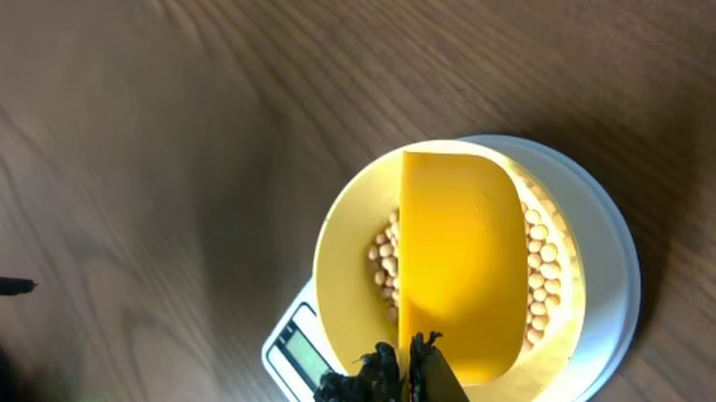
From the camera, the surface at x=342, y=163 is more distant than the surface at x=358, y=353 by 0.096 m.
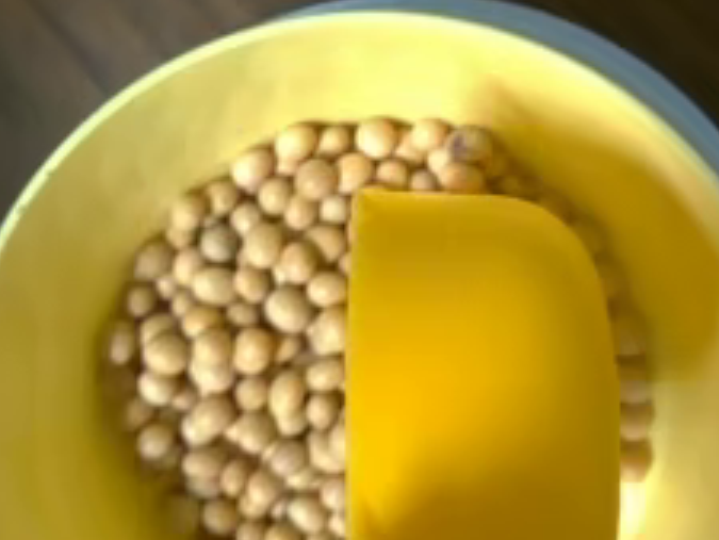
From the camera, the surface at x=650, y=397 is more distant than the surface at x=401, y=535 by 0.063 m.
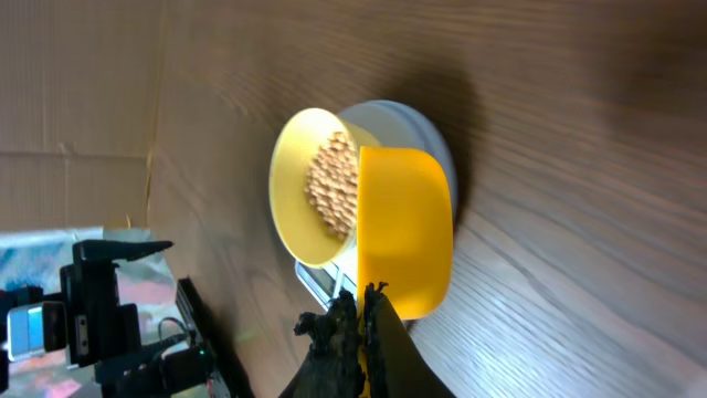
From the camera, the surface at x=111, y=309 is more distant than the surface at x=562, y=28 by 0.154 m.
